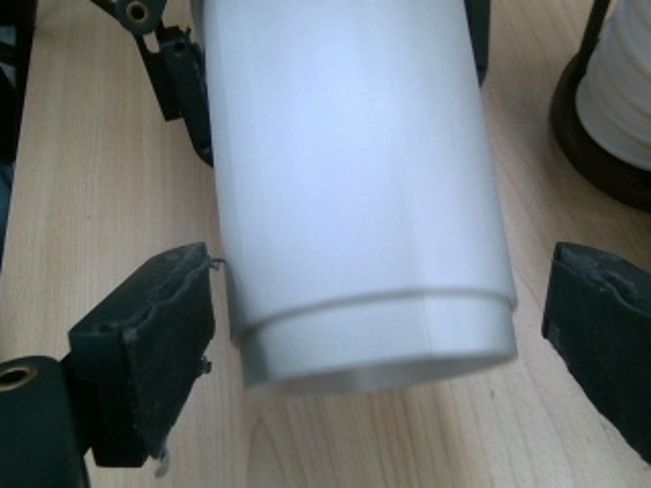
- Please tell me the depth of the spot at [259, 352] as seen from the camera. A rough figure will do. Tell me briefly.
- 10 centimeters, roughly.
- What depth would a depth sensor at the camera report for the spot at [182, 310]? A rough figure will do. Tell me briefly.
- I'd estimate 8 centimeters.
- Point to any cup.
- [361, 192]
